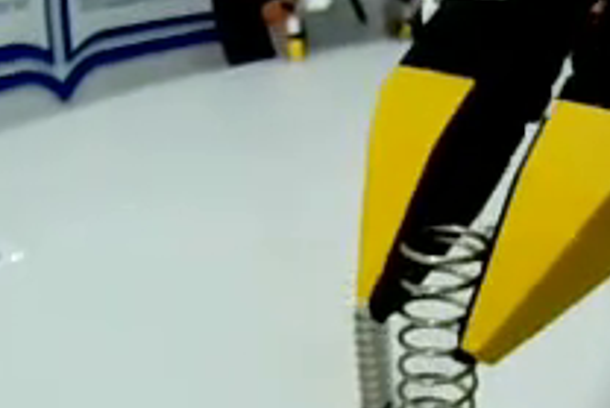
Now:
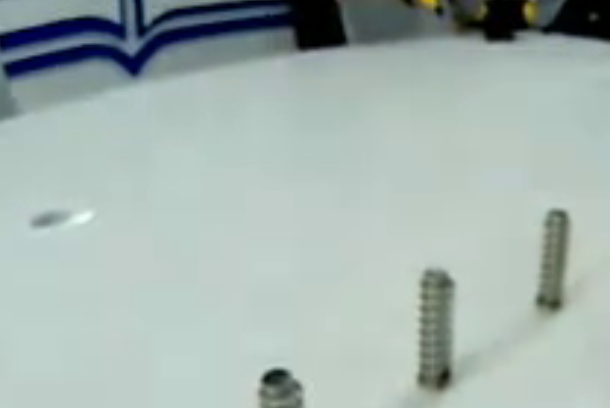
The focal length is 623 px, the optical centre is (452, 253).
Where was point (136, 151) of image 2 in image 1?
[64, 184]
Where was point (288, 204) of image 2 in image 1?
[217, 231]
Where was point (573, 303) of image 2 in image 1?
hidden
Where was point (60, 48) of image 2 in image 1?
out of view
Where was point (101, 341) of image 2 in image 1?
[34, 393]
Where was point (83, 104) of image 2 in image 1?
[13, 135]
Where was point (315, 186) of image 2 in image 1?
[244, 210]
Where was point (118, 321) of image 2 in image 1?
[51, 370]
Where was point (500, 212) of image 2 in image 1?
hidden
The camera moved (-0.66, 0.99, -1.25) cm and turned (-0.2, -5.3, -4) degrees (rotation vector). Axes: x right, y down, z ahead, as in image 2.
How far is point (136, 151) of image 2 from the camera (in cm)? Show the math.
Match in image 1: (64, 184)
Lens distortion: too large to triangulate
Depth by eye ≈ 63.3 cm
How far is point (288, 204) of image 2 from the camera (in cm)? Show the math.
Match in image 1: (217, 231)
Lens distortion: too large to triangulate
Depth by eye ≈ 49.4 cm
